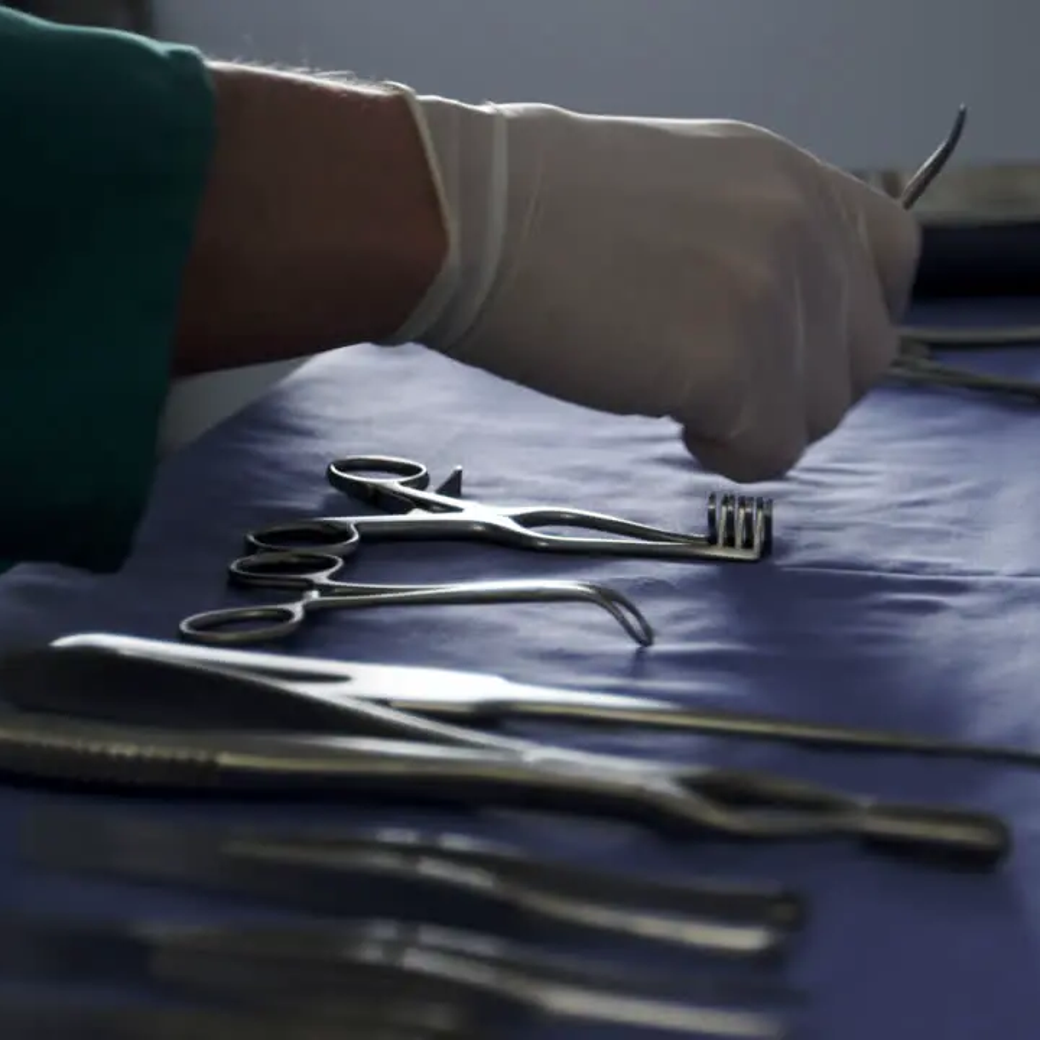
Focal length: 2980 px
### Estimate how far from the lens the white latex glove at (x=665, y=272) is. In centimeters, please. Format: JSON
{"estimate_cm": 75.7}

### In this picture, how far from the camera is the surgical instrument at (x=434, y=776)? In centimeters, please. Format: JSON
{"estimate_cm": 59.1}

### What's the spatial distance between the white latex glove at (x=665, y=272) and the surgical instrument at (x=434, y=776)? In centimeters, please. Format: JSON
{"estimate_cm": 20.5}

